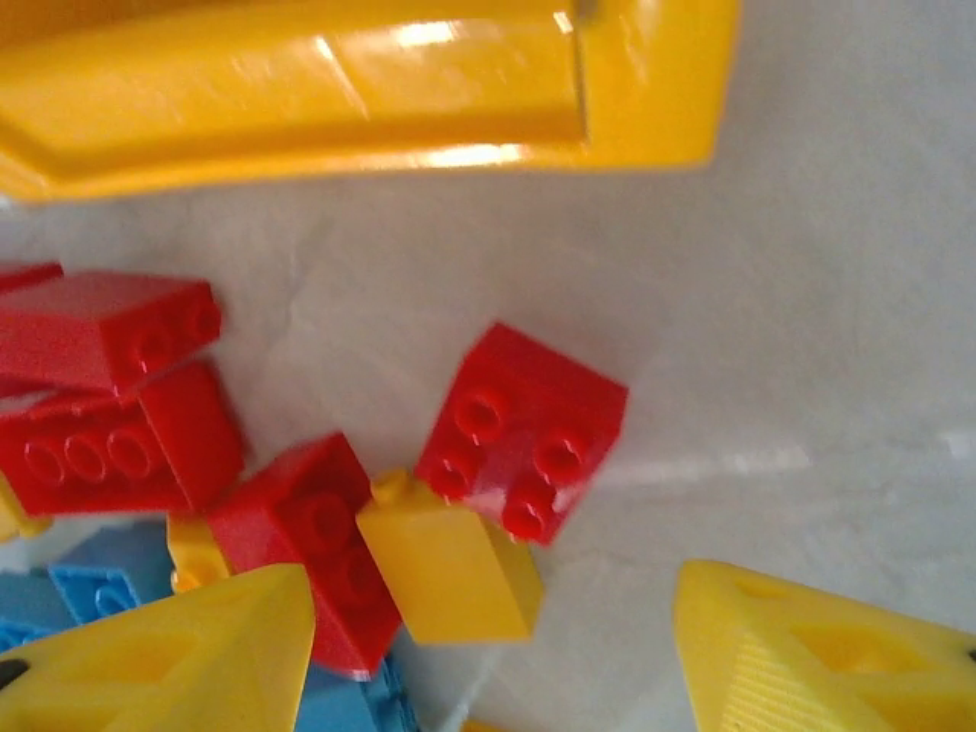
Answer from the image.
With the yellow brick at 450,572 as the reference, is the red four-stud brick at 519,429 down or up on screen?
Up
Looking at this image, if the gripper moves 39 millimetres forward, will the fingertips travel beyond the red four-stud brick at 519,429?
Yes
